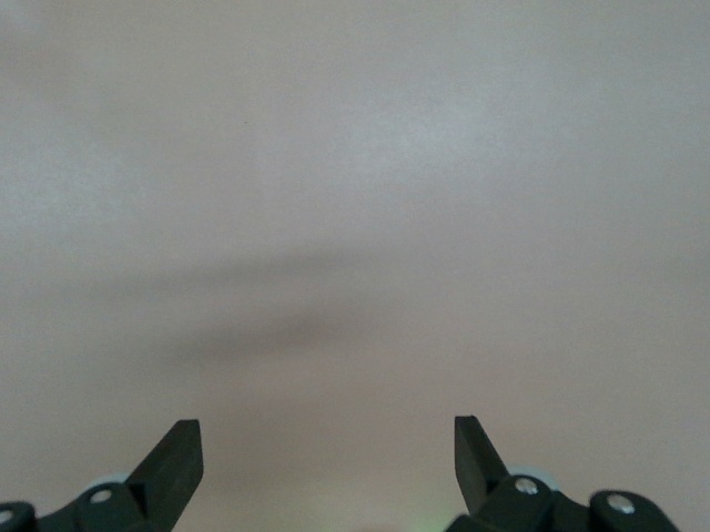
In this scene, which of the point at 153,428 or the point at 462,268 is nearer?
the point at 462,268

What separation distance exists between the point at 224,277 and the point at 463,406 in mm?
395

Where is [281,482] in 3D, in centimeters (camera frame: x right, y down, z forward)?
(-11.9, 33.4, 66.2)

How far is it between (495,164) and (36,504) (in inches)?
33.98

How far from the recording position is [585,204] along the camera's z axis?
22.90 inches

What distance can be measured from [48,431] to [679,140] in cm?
99.6

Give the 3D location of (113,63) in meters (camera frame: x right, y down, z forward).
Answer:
(-0.318, -0.266, 0.554)

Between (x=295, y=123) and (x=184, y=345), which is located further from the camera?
(x=184, y=345)

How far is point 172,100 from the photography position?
562 mm

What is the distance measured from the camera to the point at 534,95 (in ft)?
1.827

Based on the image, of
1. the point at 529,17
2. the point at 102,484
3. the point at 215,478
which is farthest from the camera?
the point at 215,478

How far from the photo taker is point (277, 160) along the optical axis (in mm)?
575

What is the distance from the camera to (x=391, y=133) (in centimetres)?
56.7

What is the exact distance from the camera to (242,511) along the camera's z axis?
26.52 inches

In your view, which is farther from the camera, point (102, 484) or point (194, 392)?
point (194, 392)

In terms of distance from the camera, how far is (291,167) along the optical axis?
22.70 inches

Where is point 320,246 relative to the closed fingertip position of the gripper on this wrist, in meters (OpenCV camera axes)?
(-0.041, -0.089, 0.432)

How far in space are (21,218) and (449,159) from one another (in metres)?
0.595

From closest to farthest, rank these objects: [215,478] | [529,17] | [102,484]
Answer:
[102,484] < [529,17] < [215,478]

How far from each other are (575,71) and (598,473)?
589 mm

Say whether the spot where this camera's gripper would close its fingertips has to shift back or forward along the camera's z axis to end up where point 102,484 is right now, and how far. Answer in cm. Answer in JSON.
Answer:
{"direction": "back", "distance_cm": 5.3}

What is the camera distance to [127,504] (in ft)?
0.330

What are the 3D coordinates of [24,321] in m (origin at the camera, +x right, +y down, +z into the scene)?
(-0.483, 0.079, 0.616)

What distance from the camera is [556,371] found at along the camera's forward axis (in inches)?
24.64

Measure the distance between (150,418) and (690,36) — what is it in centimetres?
90.7

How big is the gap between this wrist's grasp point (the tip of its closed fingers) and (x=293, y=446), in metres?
0.538

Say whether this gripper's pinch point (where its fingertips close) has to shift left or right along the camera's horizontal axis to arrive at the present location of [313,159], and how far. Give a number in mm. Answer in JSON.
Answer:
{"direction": "left", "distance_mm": 49}
